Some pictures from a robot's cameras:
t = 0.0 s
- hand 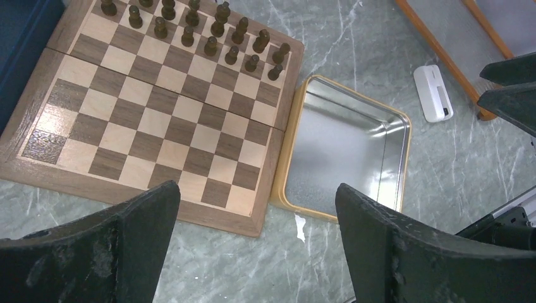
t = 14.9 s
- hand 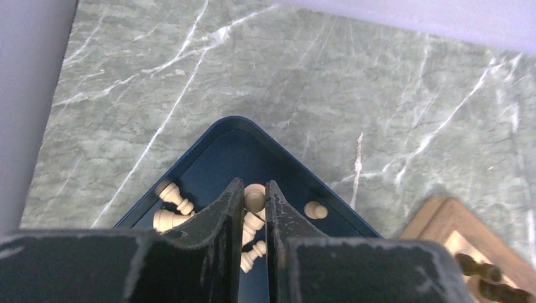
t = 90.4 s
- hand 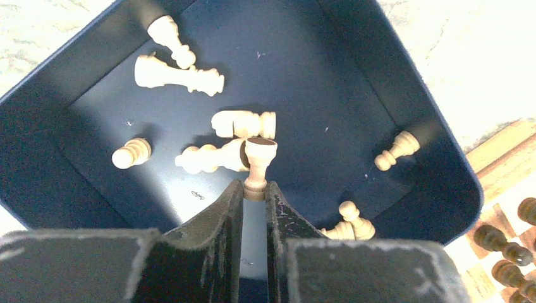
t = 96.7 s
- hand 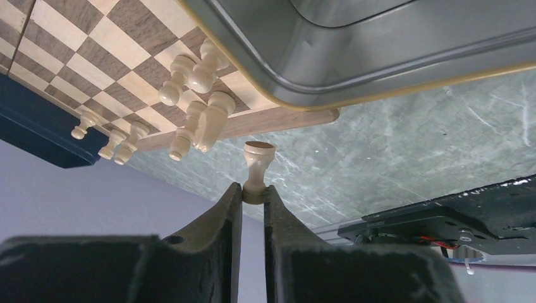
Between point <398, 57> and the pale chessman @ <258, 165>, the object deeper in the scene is the pale chessman @ <258, 165>.
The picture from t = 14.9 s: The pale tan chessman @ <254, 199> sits 5.5 inches from the camera.
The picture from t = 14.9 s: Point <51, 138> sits 9.2 inches from the camera.
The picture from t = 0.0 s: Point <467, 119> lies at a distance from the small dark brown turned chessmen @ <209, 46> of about 20.5 inches.
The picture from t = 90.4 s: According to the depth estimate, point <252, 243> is 7.6 inches from the camera.
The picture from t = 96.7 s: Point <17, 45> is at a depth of 8.1 inches.
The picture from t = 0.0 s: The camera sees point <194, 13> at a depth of 13.3 inches.
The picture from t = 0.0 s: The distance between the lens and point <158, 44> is 13.1 inches.
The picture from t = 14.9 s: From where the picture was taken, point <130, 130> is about 9.4 inches away.
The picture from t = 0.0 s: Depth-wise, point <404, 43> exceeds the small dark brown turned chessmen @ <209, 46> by 7.0 inches.
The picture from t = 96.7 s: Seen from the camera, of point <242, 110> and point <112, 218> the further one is point <112, 218>.
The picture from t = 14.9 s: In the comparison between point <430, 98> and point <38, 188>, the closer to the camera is point <38, 188>.
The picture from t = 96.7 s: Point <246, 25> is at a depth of 4.1 inches.
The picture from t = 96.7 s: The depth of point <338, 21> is 5.1 inches.
